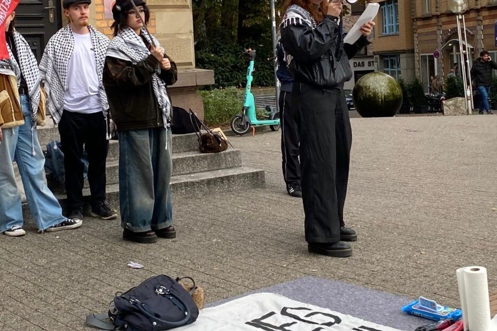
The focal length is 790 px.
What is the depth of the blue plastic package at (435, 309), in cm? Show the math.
Endpoints: (407, 303), (461, 317)
Physical size ≈ 31.7 cm
Apparent size = √((461 - 407)² + (317 - 303)²) = 56 px
Distance from the camera = focal length × physical size / apparent size = 790 × 31.7 / 56 = 447.2 cm
